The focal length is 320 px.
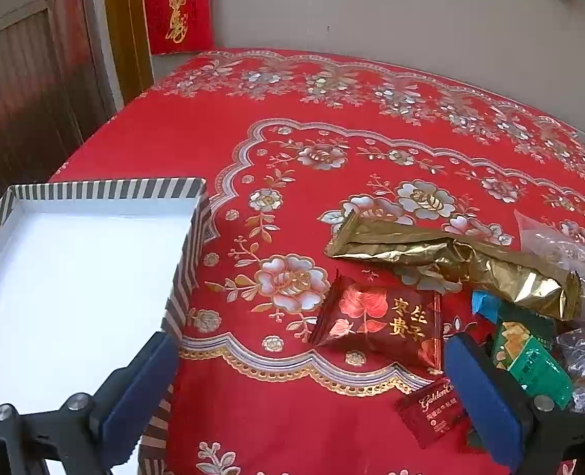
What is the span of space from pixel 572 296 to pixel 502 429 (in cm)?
13.6

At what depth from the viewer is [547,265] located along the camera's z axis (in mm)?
146

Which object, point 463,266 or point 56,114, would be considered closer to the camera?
point 463,266

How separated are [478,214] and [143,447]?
12.18 inches

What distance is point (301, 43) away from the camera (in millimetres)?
539

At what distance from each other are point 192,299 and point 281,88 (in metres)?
0.330

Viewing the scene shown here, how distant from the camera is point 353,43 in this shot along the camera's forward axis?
51.8 cm

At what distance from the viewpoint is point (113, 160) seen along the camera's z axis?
297 mm

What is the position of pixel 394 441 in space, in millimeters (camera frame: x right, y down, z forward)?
(55, 112, 140)

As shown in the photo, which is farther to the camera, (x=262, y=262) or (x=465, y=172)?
(x=465, y=172)

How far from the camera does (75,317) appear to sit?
0.581ft

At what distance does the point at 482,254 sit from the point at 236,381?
16.4cm

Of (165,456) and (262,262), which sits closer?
(165,456)

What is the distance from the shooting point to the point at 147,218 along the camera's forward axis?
0.233m

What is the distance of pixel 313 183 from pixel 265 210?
0.052 m

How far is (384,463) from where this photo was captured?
132 mm

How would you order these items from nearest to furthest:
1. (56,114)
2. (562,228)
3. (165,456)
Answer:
(165,456) < (562,228) < (56,114)

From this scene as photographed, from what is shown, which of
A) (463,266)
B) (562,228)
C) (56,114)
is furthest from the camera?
(56,114)

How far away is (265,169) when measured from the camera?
284 mm

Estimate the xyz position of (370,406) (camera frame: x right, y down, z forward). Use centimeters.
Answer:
(4.3, 9.4, 15.5)

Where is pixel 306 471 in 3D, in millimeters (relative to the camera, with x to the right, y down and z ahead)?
(5, 121, 130)

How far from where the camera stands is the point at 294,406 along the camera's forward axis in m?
0.155

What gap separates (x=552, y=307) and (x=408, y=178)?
0.186 metres
